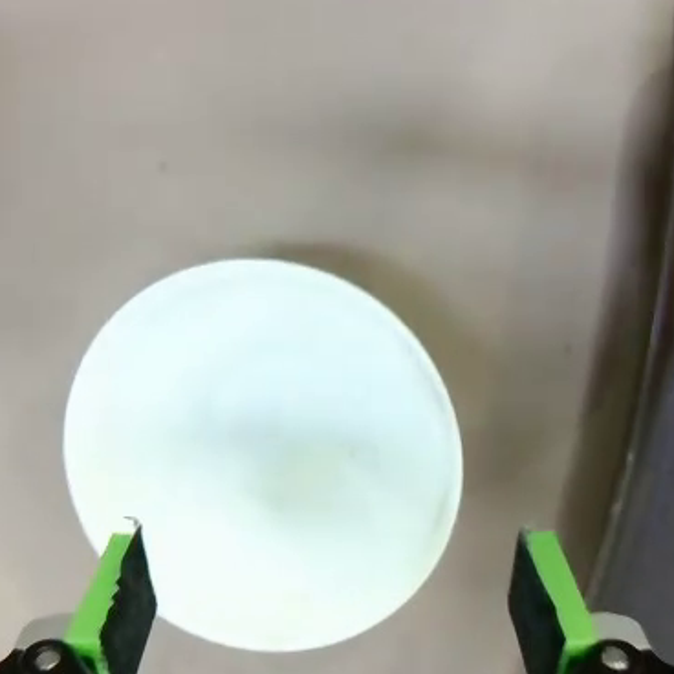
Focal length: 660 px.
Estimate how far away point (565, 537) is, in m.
0.219
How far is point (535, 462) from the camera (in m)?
0.216
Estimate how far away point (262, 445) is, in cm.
18.3
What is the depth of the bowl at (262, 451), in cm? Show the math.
Real size ≈ 11.4 cm
Edge pixels: (120, 307), (409, 596)
Size in pixels = √((409 - 120)² + (596 - 307)²) = 409 px
Depth = focal length × real size / size in pixels = 660 × 11.4 / 409 = 18.4 cm
